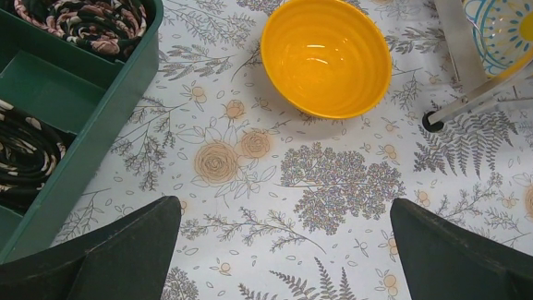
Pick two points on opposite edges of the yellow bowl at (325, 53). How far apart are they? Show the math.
Real span ≈ 12.6 cm
Edge pixels: (277, 8), (374, 106)
Apparent span = sqrt((374 - 277)^2 + (106 - 8)^2) = 138 px
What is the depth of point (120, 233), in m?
0.101
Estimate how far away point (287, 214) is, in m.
0.336
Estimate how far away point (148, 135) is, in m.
0.322
